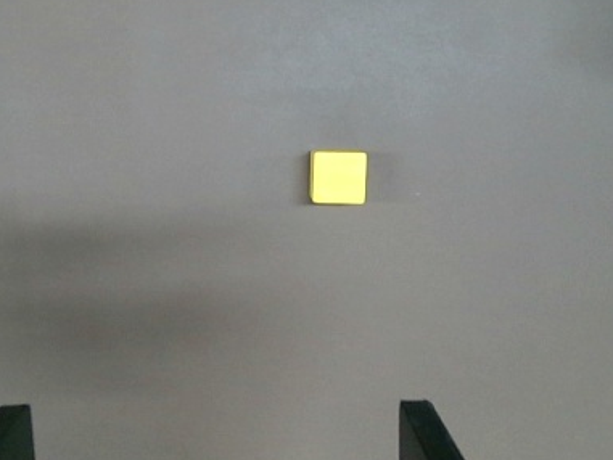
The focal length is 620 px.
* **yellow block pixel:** (338, 180)
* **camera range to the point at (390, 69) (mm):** 632
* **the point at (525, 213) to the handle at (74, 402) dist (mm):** Not in view.
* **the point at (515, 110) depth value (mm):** 647
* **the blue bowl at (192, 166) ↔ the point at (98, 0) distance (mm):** No blue bowl in view.
